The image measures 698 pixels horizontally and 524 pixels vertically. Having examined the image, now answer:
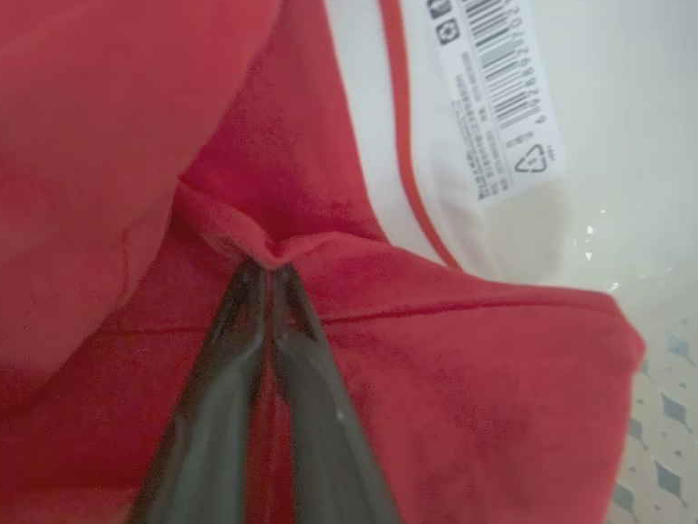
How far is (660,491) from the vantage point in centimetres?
13.2

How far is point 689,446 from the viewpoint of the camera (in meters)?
0.137

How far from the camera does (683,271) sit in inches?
6.50

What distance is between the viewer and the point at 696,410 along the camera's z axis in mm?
142

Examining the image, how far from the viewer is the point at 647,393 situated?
15.1 cm

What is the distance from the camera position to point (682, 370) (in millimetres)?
150
